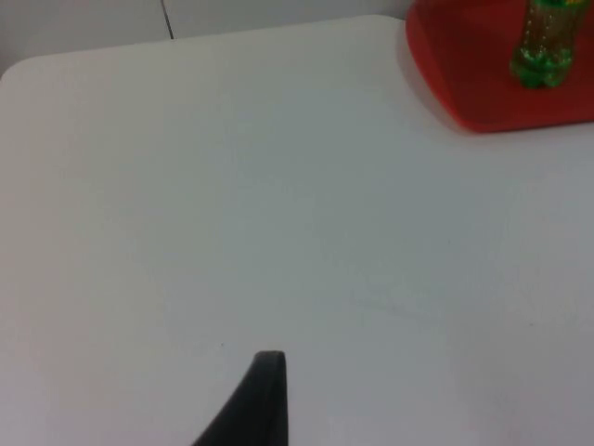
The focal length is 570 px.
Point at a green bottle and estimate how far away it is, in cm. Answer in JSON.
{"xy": [541, 62], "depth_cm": 59.3}
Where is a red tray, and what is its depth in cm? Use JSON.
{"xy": [462, 41], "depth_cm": 68.8}
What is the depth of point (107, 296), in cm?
48.4
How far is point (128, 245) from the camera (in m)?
0.519
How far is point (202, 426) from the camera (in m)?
0.407
